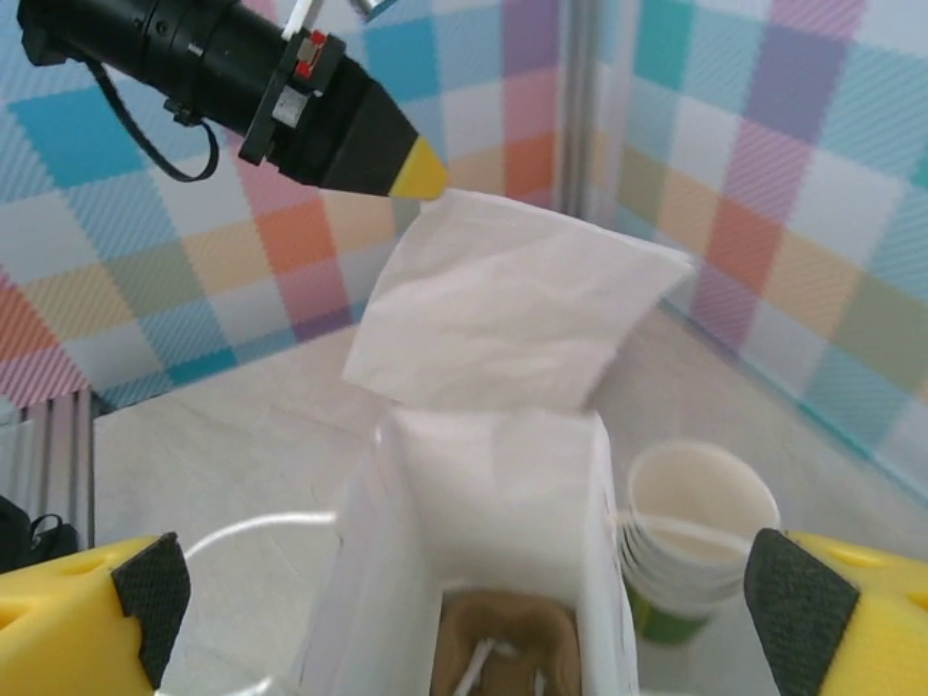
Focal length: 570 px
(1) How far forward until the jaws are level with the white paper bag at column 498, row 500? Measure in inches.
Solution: 8.0
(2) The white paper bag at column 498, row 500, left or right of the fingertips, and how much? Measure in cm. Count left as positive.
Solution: -2.2
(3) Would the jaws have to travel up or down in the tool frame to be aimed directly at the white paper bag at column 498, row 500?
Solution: down
